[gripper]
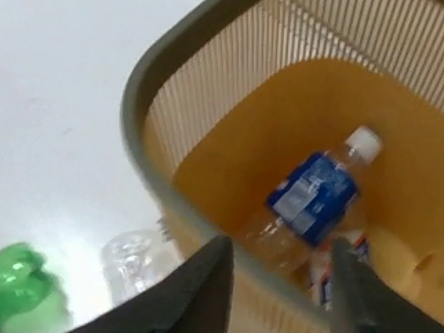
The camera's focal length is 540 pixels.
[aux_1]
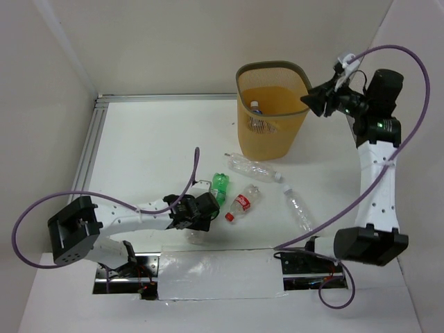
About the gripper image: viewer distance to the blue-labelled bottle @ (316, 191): 0.47m.
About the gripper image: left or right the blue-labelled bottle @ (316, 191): Right.
